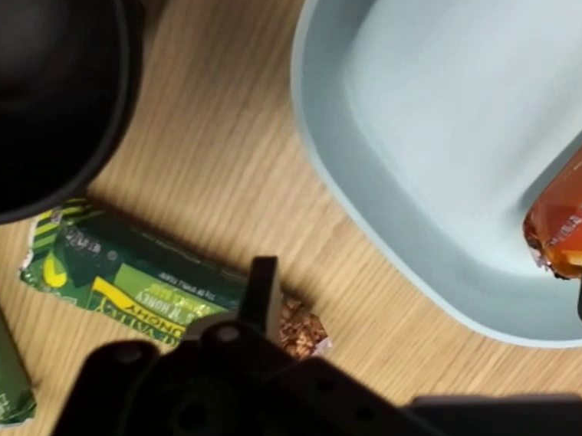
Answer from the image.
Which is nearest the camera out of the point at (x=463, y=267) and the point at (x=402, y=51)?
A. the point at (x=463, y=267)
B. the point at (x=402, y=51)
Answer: B.
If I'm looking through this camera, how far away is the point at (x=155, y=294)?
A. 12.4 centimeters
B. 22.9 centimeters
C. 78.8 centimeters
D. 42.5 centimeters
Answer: B.
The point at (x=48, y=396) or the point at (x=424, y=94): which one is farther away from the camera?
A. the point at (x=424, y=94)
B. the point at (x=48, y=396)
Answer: B.
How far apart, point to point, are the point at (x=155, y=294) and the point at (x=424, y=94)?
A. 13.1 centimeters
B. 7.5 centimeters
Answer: A.
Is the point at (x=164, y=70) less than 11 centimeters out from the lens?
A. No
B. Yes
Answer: A.
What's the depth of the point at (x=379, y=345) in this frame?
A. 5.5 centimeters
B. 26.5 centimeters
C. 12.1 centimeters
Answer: B.
